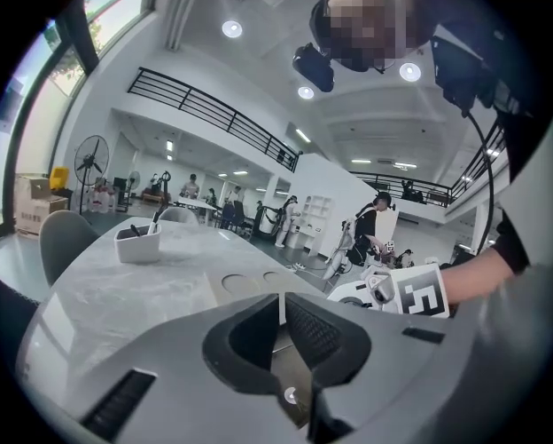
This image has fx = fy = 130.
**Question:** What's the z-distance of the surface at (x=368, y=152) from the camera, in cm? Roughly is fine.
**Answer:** 569 centimeters

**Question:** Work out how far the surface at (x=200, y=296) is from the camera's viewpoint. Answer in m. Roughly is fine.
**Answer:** 0.24 meters

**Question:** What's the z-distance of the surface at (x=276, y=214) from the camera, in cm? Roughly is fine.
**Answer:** 401 centimeters

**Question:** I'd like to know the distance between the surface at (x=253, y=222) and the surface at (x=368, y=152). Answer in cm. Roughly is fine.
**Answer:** 686 centimeters

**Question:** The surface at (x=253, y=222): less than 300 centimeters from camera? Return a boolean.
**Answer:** False

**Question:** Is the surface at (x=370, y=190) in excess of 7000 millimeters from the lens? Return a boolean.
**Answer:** False

